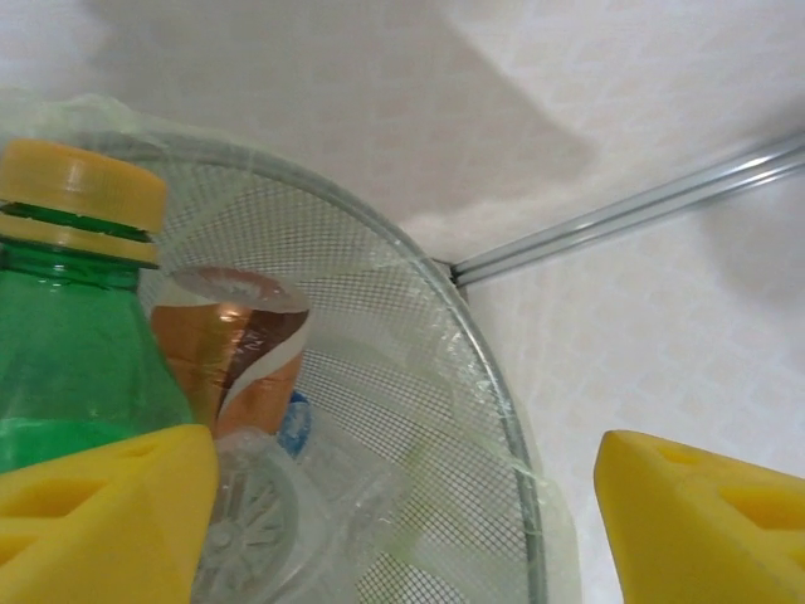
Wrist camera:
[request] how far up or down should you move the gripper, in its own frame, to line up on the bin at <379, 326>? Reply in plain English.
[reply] The TCP, moving up or down in the end effector's frame to center on the bin at <379, 326>, needs to go 50 millimeters down.
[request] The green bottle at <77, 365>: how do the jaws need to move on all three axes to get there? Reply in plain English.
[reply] Should be 68 millimeters left, 12 millimeters up and 11 millimeters forward.
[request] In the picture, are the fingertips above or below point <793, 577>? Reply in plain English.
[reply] The fingertips appear above point <793, 577> in the picture.
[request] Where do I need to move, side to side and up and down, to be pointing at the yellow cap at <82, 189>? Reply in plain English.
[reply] The move is 67 millimeters left and 43 millimeters up.
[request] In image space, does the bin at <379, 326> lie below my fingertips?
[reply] No.
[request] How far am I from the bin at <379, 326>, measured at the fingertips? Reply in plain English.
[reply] 133 millimeters in a straight line.
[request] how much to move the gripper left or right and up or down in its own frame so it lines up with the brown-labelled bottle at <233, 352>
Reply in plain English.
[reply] To line the gripper up with the brown-labelled bottle at <233, 352> in its own frame, it should move 62 millimeters left and 30 millimeters down.
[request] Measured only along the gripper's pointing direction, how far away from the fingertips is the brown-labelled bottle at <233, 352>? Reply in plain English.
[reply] About 73 millimeters, forward only.
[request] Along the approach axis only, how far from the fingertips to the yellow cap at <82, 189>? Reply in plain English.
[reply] Roughly 30 millimeters.
